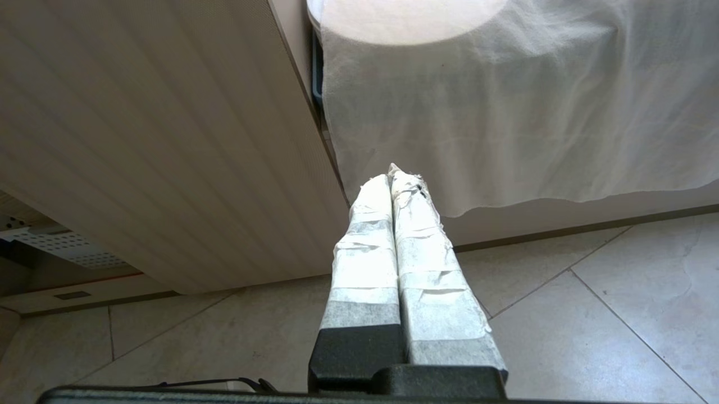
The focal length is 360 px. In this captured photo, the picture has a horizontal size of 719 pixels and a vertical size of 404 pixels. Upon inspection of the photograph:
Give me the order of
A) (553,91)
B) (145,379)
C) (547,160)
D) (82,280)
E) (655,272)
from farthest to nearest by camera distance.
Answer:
(82,280)
(145,379)
(655,272)
(547,160)
(553,91)

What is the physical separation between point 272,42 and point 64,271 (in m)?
0.834

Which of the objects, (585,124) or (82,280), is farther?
(82,280)

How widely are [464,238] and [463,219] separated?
0.253 feet

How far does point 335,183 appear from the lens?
48.1 centimetres

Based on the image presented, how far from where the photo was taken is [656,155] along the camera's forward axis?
1.592ft

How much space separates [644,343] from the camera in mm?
585

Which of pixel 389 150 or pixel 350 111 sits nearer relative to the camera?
pixel 350 111

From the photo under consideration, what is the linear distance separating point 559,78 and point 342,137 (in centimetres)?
24.7

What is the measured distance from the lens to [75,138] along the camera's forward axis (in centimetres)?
38.1

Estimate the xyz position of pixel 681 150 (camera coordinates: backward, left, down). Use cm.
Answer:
(-48.0, -44.0, -7.6)

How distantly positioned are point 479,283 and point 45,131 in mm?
688

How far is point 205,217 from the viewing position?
0.524m

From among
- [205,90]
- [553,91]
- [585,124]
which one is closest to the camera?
[205,90]

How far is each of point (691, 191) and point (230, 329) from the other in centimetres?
89.6

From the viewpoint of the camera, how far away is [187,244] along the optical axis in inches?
22.96

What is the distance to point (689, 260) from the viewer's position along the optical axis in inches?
25.43

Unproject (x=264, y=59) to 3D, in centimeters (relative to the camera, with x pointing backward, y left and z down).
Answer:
(-32.1, 8.7, -13.2)

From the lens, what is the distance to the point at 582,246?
2.278 ft

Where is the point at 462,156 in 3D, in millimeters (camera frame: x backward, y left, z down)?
(-452, -129, -61)

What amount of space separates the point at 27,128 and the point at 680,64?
0.696 meters

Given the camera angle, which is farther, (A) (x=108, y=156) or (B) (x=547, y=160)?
(B) (x=547, y=160)

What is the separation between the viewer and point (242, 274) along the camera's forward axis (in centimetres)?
69.1
